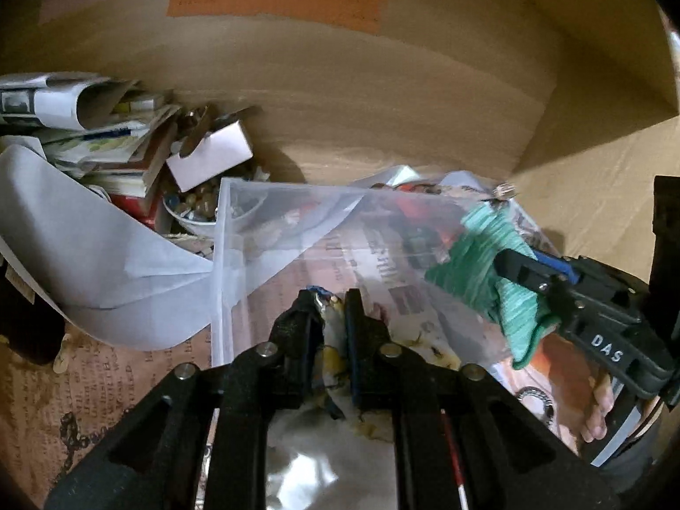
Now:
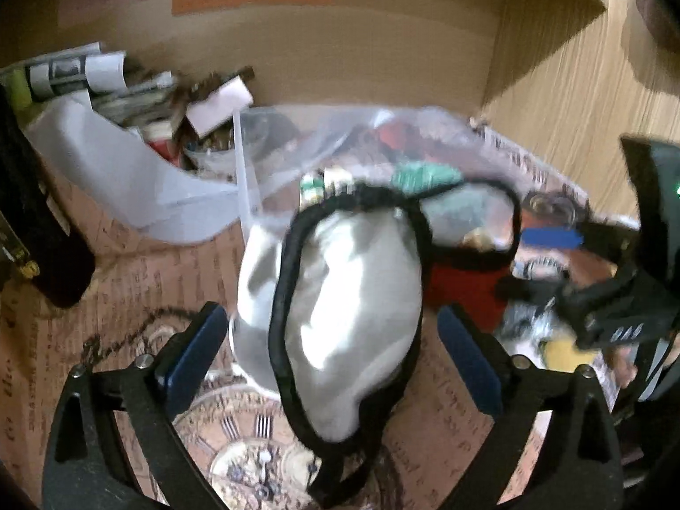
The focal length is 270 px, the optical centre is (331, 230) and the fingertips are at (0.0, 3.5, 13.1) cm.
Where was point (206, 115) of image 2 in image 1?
[192, 168]
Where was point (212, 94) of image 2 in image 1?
[202, 142]
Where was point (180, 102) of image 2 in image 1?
[161, 143]
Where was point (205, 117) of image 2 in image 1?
[190, 170]
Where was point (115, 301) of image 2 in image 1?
[87, 385]
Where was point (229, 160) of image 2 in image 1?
[214, 229]
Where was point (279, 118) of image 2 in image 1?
[280, 193]
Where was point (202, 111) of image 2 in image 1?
[187, 162]
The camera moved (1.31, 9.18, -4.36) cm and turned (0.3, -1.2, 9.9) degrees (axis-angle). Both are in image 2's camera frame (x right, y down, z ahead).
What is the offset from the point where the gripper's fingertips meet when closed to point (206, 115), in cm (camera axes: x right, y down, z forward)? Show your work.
Same point in image 1: (192, 168)
Lens distortion: too large to triangulate
Estimated depth ≈ 24.9 cm
Right of the camera ≈ -13.4 cm
Down from the camera ≈ -12.3 cm
Offset = (right, down, depth) − fingertips = (-13.4, -12.3, 24.9) − (0.0, 3.5, 13.1) = (-13.4, -15.8, 11.8) cm
Between the fingers? no
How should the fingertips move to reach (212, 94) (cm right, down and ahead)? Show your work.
Same point in image 1: (202, 142)
Lens distortion: too large to triangulate
Estimated depth ≈ 24.1 cm
Right of the camera ≈ -12.7 cm
Down from the camera ≈ -14.5 cm
Offset = (right, down, depth) − fingertips = (-12.7, -14.5, 24.1) − (0.0, 3.5, 13.1) = (-12.7, -18.0, 11.0) cm
Between the fingers? no
